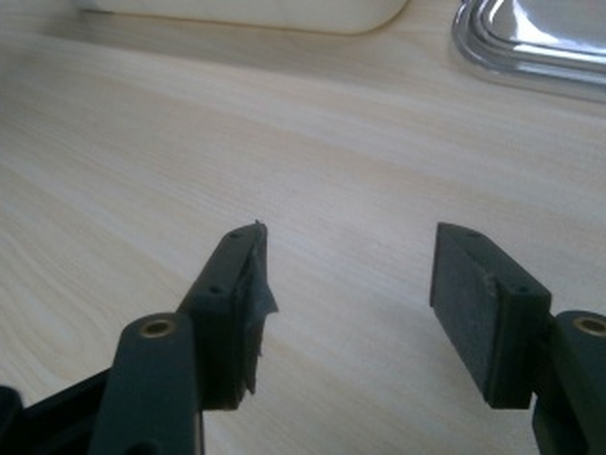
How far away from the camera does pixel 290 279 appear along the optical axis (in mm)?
161

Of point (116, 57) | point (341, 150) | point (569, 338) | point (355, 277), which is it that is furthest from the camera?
point (116, 57)

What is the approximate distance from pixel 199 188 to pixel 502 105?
0.138 meters

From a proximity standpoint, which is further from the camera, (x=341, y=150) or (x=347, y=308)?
(x=341, y=150)

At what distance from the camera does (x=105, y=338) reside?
178 mm

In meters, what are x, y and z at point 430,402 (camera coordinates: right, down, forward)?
(0.040, 0.054, 0.126)

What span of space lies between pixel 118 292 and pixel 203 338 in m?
0.133

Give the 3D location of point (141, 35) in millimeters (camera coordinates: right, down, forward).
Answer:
(-109, -130, 280)

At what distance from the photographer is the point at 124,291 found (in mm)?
186

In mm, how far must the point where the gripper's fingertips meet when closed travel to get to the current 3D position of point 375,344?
45

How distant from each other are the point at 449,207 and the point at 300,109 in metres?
0.089

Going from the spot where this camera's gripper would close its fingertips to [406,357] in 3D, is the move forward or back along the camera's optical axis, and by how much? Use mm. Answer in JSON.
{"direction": "forward", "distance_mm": 22}

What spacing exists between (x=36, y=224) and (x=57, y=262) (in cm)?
3.5

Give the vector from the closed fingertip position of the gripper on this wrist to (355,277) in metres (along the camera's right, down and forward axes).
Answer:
(0.008, 0.012, 0.040)

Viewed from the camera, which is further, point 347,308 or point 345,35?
point 345,35

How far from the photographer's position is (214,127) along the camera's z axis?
214 mm

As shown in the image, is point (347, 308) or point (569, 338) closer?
point (569, 338)

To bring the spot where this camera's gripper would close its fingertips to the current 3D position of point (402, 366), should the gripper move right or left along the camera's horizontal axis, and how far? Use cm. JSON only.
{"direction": "right", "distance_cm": 2.1}

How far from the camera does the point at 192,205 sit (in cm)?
19.5

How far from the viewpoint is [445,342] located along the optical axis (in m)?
0.132

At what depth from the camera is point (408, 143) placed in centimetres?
17.1

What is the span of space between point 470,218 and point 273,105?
0.112 m

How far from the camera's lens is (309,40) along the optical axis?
0.220m

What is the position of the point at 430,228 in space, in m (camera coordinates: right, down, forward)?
(0.047, 0.000, 0.151)

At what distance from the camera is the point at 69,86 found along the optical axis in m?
0.280

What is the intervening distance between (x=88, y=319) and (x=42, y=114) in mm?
165

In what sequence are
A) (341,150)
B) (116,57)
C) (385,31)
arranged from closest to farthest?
(341,150)
(385,31)
(116,57)
